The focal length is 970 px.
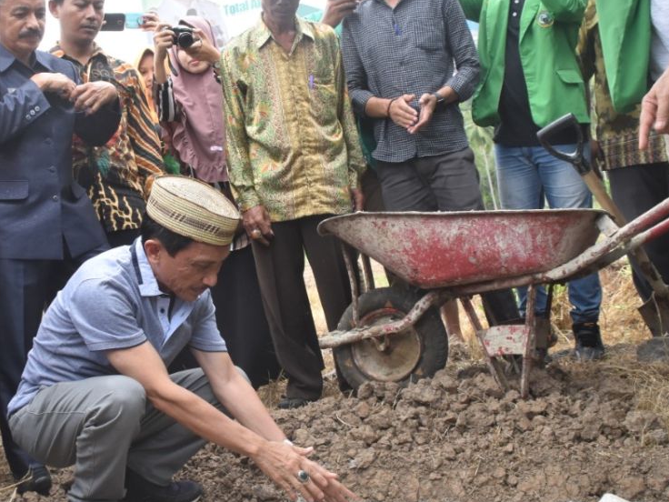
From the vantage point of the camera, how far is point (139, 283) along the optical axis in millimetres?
2881

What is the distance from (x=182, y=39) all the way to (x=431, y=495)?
230 centimetres

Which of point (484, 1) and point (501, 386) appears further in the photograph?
point (484, 1)

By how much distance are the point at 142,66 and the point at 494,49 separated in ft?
5.59

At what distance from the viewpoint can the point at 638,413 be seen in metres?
3.29

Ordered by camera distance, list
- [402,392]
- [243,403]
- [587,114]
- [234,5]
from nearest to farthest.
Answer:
[243,403] < [402,392] < [587,114] < [234,5]

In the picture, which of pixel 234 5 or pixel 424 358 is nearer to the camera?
pixel 424 358

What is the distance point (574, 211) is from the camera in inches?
136

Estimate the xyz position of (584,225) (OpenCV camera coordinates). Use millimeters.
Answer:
(882, -91, 3517)

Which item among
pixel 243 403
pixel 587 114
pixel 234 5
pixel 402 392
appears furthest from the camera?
pixel 234 5

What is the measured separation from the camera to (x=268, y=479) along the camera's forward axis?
333 centimetres

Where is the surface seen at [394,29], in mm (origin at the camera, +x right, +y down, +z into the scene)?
(267, -986, 4383)

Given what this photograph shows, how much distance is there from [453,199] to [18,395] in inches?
81.6

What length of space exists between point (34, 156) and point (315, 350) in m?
1.54

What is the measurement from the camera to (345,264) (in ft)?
13.7

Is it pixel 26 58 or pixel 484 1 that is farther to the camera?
pixel 484 1

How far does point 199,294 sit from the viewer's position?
2.94 meters

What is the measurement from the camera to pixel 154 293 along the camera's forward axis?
287 centimetres

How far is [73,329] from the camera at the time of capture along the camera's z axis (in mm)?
2957

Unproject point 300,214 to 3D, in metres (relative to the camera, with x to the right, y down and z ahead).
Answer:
(-0.15, -0.16, 4.22)

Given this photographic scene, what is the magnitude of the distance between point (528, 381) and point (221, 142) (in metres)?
1.90

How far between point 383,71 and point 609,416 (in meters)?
1.88

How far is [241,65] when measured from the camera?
14.1ft
